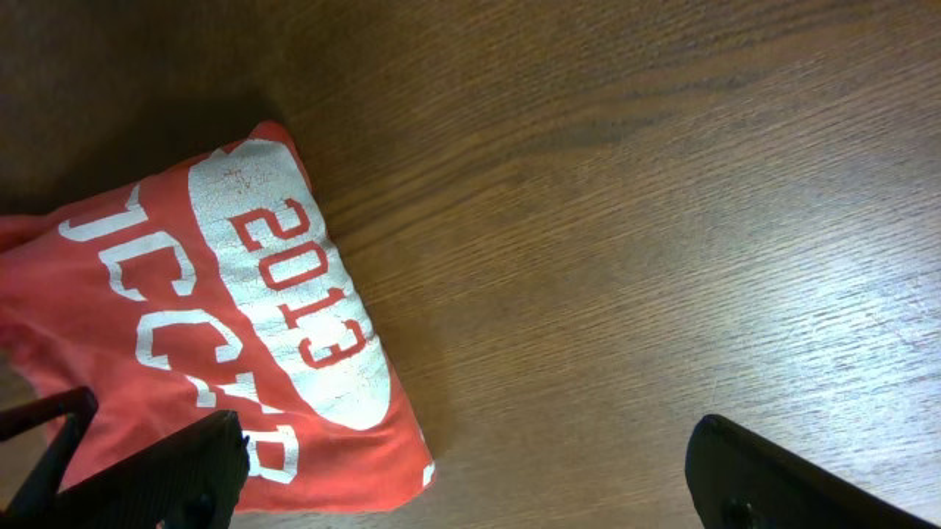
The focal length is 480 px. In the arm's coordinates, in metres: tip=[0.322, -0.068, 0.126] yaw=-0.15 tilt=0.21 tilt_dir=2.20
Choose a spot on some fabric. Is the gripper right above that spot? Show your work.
Fabric: at (181, 306)
Spot straight below the gripper: (511, 258)
Offset right in the image ≈ -0.139 m
Offset up in the image ≈ -0.016 m
Image right, in the arm's axes = (cos(yaw), sin(yaw)) = (cos(-0.15), sin(-0.15)) = (0.989, -0.149)
Image up, in the arm's axes = (-sin(yaw), cos(yaw)) = (0.149, 0.989)
Move = offset right × image right + offset up × image up = -0.139 × (0.989, -0.149) + (-0.016) × (0.149, 0.989) = (-0.140, 0.005) m
Goal = tip + move = (0.322, -0.068) + (-0.140, 0.005) = (0.182, -0.063) m
Distance to move = √((-0.140)² + 0.005²) = 0.140 m
Lined up (within 0.02 m)? 0.140 ≥ 0.02, so no
